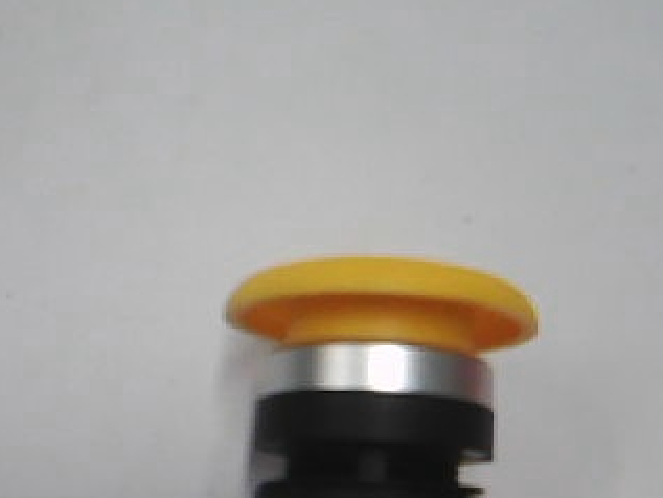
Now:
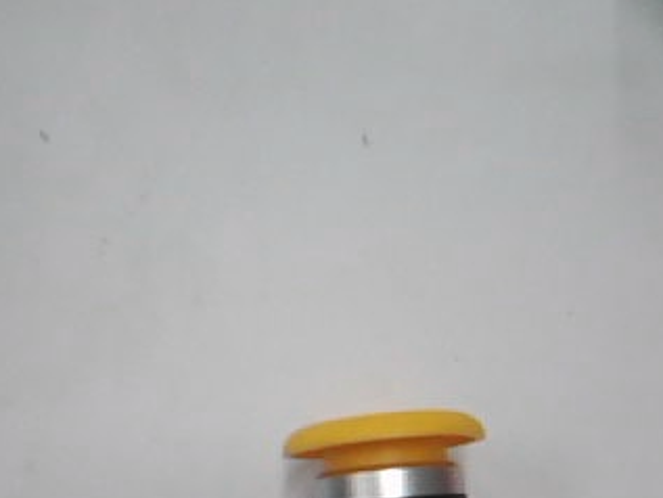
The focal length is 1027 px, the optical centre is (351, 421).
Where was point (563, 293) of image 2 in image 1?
[636, 143]
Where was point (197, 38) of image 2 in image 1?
out of view
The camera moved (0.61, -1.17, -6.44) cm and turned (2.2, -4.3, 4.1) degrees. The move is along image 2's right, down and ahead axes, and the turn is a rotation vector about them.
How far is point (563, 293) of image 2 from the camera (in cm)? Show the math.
Same point in image 1: (636, 143)
Lens distortion: small
With the camera's turn undone = (636, 143) rotated by (-2.2, 4.3, -4.1) degrees = (698, 156)
Shift in y = 156 - 293 = -137 px
Pixels from centre = 156 - 421 = -265 px
Depth = (focal length · move down - pixels from centre · move ahead) / shift = (1027 · (-1.17) - (-265) · (-6.44)) / (-137) = (-1201.59 - 1706.6) / (-137) = -2908.19 / (-137) = 21.2 cm
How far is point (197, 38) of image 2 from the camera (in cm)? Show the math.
Same point in image 1: out of view, so can't triangulate
Depth ≈ 21.3 cm
